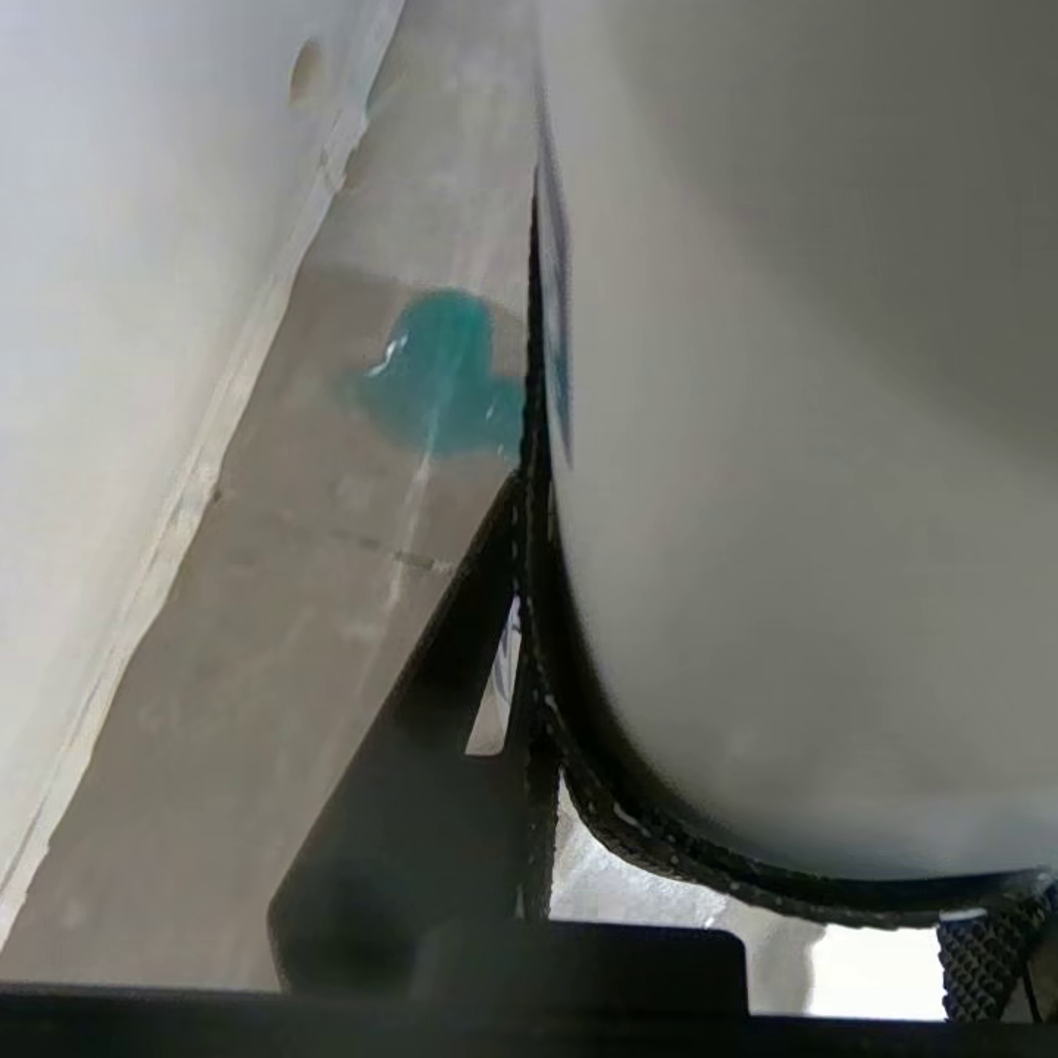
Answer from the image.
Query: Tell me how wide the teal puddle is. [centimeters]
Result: 3.8 centimeters
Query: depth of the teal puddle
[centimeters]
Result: 25.6 centimeters
